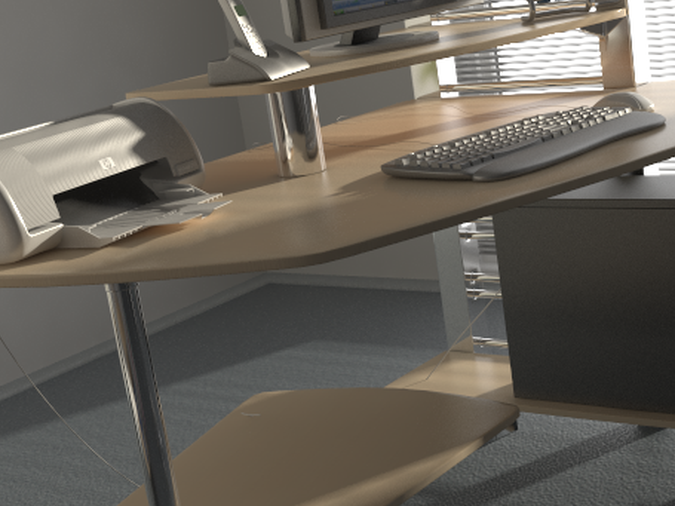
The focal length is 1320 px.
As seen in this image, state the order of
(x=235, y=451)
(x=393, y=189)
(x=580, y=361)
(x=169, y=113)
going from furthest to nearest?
1. (x=580, y=361)
2. (x=235, y=451)
3. (x=169, y=113)
4. (x=393, y=189)

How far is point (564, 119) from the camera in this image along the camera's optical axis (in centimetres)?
215

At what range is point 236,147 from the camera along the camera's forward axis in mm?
4434

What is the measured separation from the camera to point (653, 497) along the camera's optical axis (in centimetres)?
245

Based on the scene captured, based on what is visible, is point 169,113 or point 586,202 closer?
point 169,113

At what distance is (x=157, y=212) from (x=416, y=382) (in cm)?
108

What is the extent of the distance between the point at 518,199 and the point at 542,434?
1215mm

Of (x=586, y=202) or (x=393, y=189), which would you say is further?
(x=586, y=202)

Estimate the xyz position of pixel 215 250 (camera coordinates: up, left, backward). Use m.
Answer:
(0.00, 0.15, -1.68)

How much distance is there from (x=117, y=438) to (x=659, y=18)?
1.85 m

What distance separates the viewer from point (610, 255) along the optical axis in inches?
97.0

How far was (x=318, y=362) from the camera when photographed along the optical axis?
11.7 ft

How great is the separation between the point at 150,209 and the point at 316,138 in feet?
1.04

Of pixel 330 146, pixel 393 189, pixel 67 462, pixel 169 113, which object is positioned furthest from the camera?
pixel 67 462

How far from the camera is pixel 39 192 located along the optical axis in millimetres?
1801

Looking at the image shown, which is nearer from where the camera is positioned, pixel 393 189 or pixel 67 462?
pixel 393 189

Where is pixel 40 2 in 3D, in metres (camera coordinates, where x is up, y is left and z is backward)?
(0.71, 0.84, -3.79)

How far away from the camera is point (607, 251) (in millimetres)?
2466

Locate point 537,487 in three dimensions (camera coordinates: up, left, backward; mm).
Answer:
(-463, -396, -2577)

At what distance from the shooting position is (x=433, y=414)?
2266 mm

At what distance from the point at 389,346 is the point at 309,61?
141 centimetres

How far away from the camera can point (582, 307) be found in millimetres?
2532

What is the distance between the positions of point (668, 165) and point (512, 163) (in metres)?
1.98
